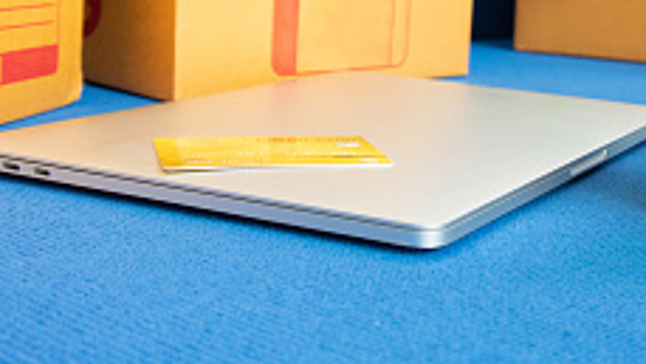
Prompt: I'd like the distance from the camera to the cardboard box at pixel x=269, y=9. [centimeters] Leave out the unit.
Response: 84.1

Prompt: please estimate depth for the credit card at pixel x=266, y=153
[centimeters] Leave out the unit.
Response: 63.9

